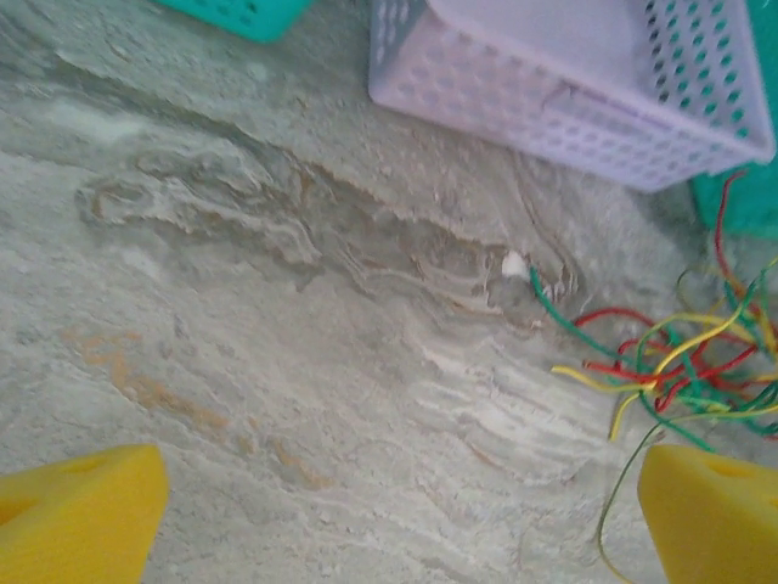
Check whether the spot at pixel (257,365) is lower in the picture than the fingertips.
no
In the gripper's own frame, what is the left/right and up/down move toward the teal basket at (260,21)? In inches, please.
2.6 in to the left and 3.6 in up
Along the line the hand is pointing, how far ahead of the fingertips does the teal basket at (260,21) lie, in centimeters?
roughly 18.8 cm
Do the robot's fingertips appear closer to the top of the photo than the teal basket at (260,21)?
no
